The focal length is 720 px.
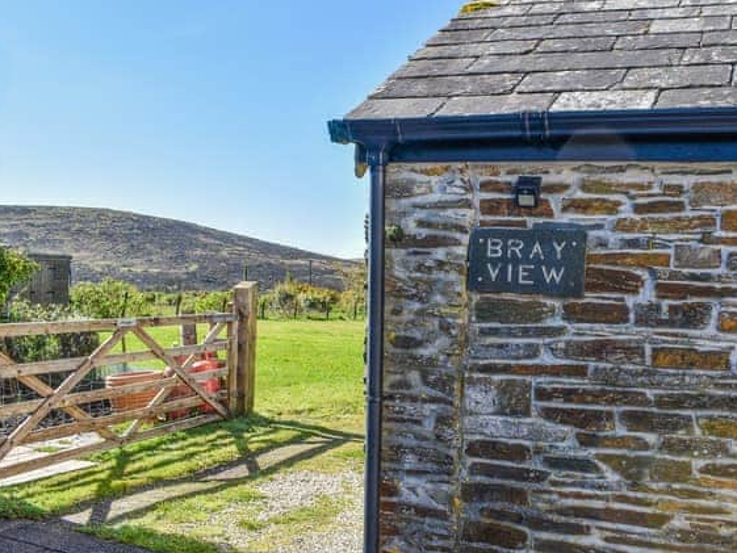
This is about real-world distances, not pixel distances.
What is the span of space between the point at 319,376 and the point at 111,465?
5932mm

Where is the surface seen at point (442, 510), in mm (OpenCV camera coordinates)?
(412, 1308, 4019)

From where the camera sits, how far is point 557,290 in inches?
149

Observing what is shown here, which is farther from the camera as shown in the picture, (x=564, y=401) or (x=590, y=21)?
(x=590, y=21)

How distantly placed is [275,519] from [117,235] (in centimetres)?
2528

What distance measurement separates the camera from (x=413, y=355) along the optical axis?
4.04 meters

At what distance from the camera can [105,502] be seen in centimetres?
624

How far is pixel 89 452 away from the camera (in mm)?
7367

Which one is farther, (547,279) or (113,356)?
(113,356)

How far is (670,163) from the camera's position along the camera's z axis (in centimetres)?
360

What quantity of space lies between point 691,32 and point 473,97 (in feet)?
5.02

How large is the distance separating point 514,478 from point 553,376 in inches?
23.8

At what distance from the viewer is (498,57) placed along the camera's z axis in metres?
4.49

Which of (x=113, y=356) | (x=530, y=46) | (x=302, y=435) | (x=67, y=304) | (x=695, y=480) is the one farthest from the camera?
(x=67, y=304)

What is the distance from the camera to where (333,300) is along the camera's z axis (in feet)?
85.0

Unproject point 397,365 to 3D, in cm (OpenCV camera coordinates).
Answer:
(16, 51, 407)

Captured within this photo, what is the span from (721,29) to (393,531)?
141 inches

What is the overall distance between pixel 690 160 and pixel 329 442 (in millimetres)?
6122

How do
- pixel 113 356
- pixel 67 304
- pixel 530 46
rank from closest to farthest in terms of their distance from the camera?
pixel 530 46
pixel 113 356
pixel 67 304

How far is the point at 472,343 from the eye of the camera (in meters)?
3.96

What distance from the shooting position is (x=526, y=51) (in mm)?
4508

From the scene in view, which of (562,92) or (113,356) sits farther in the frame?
(113,356)

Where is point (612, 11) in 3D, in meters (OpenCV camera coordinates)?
(1.68, -1.83, 4.92)
